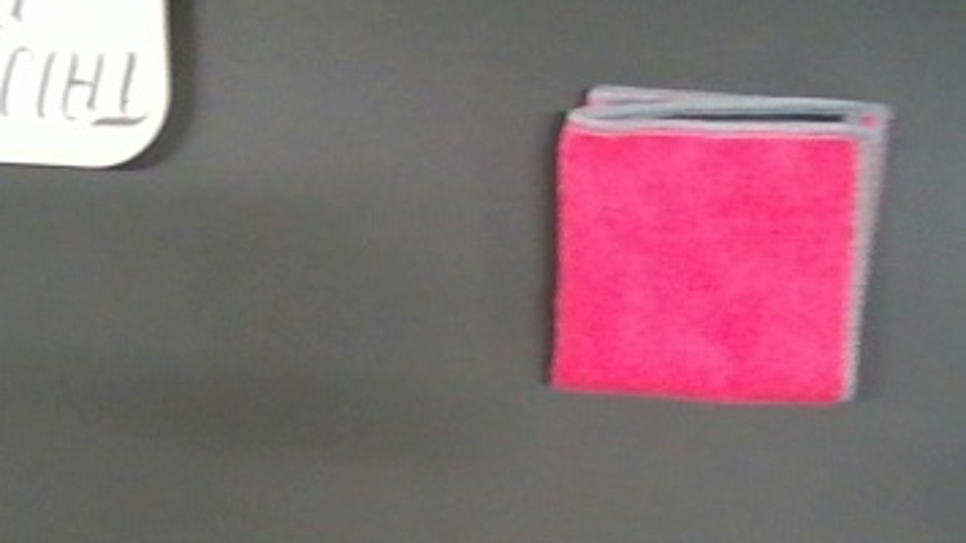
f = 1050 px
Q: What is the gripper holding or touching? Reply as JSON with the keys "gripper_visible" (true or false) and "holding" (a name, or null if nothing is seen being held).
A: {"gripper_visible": false, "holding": null}
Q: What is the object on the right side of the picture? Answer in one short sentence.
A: It is a folded pink cloth with grey edging.
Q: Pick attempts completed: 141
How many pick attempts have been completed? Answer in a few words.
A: 141 pick attempts
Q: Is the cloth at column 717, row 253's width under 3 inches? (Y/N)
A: N
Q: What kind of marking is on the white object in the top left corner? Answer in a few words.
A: Dark handwritten-looking letters
